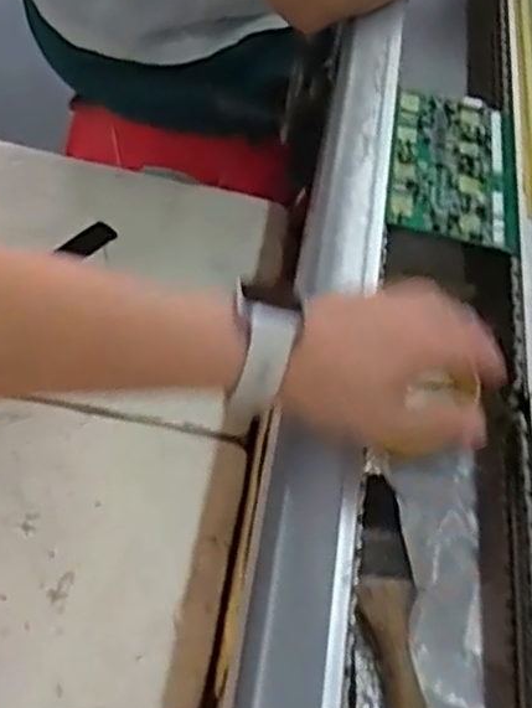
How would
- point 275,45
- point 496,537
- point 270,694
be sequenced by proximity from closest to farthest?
point 270,694 → point 496,537 → point 275,45

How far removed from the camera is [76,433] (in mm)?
716

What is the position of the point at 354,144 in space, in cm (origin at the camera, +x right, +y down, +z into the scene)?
(6.5, -15.5, 61.3)

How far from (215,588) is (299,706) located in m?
0.253

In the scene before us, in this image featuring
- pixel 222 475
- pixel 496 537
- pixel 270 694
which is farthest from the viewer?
pixel 222 475

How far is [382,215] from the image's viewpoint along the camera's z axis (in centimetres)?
57.7

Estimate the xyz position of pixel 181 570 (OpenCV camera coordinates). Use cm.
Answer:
(-6.2, 15.7, 66.4)

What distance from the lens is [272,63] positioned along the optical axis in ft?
2.923

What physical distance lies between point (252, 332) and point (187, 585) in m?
0.307

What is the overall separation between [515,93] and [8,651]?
565 mm

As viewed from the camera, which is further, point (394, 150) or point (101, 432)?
point (101, 432)

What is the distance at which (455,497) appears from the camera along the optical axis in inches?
22.72

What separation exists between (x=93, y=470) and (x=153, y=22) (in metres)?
0.449

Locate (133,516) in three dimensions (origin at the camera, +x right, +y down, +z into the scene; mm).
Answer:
(-102, 122, 687)

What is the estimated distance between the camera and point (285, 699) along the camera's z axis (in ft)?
1.345

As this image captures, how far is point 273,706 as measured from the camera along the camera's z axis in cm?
41.1

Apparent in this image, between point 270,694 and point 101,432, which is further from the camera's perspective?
point 101,432

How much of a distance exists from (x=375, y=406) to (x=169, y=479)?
0.976 ft

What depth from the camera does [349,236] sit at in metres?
0.564

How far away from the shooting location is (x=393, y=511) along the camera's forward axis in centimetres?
55.0

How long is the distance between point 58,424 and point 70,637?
0.543 ft

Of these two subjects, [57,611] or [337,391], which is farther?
[57,611]

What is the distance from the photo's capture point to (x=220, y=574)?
0.664 meters
